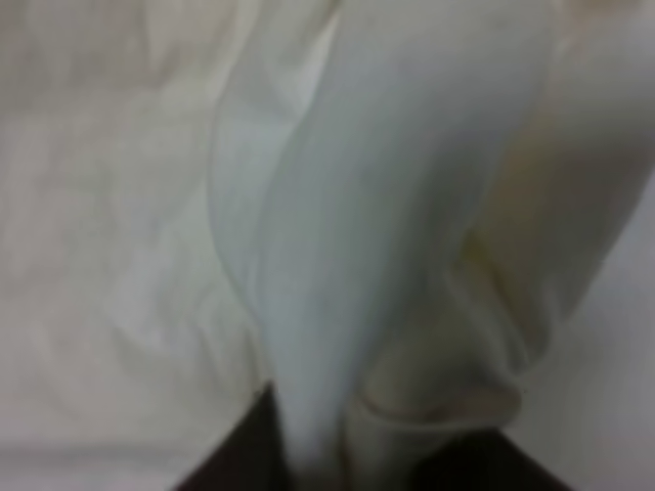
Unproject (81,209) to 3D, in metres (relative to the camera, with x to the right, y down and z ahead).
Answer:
(-0.070, -0.010, 0.176)

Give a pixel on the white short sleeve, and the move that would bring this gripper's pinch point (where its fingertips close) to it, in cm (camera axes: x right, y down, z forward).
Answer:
(123, 205), offset (-6.1, -4.2, 5.9)

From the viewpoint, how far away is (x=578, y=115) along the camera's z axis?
0.807 ft

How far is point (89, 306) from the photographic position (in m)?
0.183

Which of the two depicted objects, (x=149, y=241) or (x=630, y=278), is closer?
(x=149, y=241)

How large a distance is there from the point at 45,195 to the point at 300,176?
0.075 m

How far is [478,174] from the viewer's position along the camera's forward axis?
0.229m

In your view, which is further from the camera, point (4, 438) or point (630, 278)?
point (630, 278)

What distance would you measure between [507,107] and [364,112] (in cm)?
5.8

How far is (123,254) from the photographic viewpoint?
18.2cm

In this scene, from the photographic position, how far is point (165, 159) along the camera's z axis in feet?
0.589

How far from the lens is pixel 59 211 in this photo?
6.90 inches

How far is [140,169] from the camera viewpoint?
0.584 ft

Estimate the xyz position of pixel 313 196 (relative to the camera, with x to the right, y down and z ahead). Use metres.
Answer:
(-0.005, -0.016, 0.203)

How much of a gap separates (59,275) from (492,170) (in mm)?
152

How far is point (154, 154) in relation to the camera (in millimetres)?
178

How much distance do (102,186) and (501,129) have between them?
13.9 centimetres

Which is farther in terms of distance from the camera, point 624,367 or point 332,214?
point 624,367
